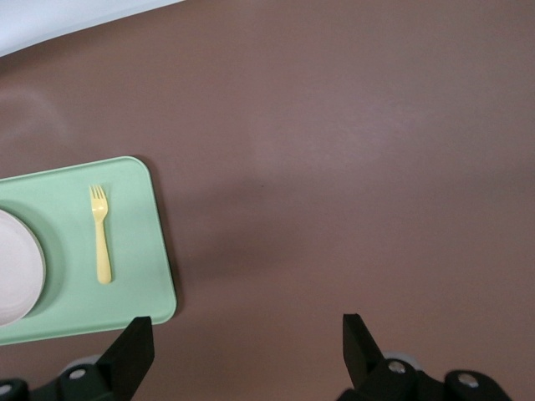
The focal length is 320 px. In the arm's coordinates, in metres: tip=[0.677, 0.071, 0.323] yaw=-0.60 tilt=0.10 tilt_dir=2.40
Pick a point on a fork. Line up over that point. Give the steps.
Fork: at (99, 204)
Where the gripper would land: (280, 219)
Gap right in the image ≈ -0.280 m
Gap up in the image ≈ 0.024 m
Image right, in the arm's axes = (cos(yaw), sin(yaw)) = (cos(-0.60), sin(-0.60)) = (0.825, -0.565)
Image up, in the arm's axes = (-sin(yaw), cos(yaw)) = (0.565, 0.825)
Move = gap right · image right + gap up · image up = -0.280 · (0.825, -0.565) + 0.024 · (0.565, 0.825) = (-0.217, 0.178) m
New position = tip + move = (0.677, 0.071) + (-0.217, 0.178) = (0.460, 0.249) m
Distance to move = √((-0.217)² + 0.178²) = 0.281 m
Already lined up (within 0.02 m)? 0.281 ≥ 0.02, so no
